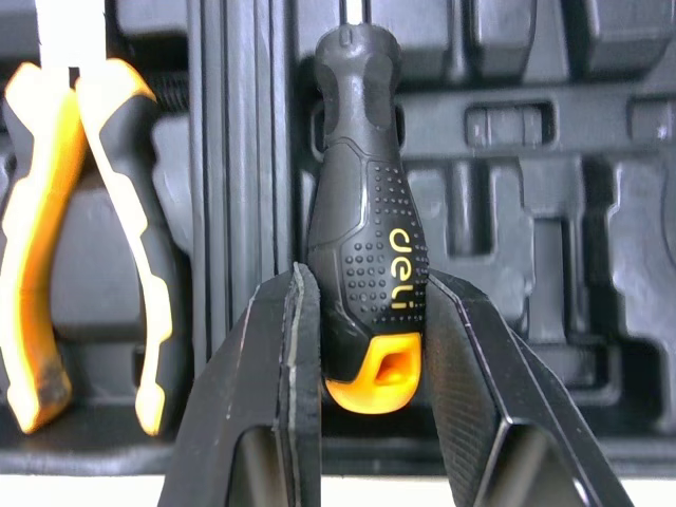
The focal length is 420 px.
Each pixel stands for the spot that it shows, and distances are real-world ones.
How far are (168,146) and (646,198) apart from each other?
0.13m

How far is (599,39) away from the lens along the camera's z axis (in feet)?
0.34

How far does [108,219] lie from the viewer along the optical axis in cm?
11.6

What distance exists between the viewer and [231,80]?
10.9cm

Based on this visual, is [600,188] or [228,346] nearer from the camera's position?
[228,346]

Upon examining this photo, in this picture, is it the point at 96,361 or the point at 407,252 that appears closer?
the point at 407,252

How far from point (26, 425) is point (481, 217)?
14.1cm

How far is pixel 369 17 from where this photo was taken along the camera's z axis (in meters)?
0.11

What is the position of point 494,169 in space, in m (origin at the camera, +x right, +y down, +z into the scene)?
(0.044, -0.023, 0.117)

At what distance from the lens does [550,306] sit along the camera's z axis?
0.392 feet

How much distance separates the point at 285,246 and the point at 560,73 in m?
0.09

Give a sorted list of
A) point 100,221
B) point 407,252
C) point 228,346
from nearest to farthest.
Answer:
point 228,346
point 407,252
point 100,221

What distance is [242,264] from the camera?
0.360 feet

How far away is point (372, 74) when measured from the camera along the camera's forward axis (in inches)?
3.70

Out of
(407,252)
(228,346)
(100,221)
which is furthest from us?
(100,221)

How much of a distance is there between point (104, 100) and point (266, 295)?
0.247ft

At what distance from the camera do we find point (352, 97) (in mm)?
93

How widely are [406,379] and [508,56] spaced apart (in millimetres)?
90

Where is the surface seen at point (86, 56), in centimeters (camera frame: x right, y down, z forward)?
(-6.8, -5.3, 11.2)

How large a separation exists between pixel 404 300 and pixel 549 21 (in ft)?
0.29

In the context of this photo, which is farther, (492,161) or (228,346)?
(492,161)

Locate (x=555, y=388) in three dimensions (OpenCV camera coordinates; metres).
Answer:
(0.032, 0.020, 0.060)

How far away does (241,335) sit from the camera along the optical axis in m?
0.07
